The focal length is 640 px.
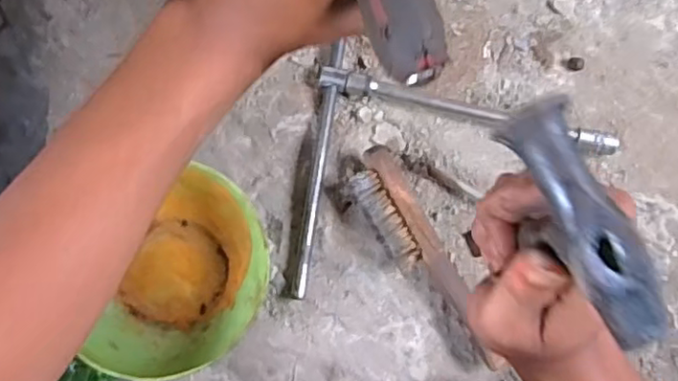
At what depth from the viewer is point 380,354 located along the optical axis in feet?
2.026

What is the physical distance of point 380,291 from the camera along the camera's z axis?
2.060 ft

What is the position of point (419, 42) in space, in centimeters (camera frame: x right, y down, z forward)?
(3.3, -6.0, 26.0)

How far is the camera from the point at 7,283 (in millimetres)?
276

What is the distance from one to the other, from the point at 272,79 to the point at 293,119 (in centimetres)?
4.6

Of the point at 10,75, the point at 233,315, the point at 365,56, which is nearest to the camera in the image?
the point at 10,75

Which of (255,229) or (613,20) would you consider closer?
(255,229)

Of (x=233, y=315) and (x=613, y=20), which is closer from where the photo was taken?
(x=233, y=315)

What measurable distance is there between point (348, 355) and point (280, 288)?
9.2cm

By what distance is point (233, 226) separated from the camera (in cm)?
62.0

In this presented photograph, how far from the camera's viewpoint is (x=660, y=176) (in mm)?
632

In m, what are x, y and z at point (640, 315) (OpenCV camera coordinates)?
(0.103, 0.043, 0.218)

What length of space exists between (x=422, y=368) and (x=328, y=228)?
16.2cm

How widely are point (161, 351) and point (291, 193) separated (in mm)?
193

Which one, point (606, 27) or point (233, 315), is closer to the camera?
point (233, 315)

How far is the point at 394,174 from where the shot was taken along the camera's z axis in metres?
0.613

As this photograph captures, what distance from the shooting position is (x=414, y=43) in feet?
0.853

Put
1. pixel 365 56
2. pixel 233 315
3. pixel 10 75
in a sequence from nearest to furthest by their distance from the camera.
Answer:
1. pixel 10 75
2. pixel 233 315
3. pixel 365 56

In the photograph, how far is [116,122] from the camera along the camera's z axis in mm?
291

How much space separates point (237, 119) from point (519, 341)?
0.435 metres

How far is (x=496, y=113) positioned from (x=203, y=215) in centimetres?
31.3

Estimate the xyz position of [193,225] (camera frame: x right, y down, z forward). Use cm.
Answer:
(-14.6, 3.5, 64.3)

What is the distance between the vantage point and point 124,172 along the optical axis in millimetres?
287
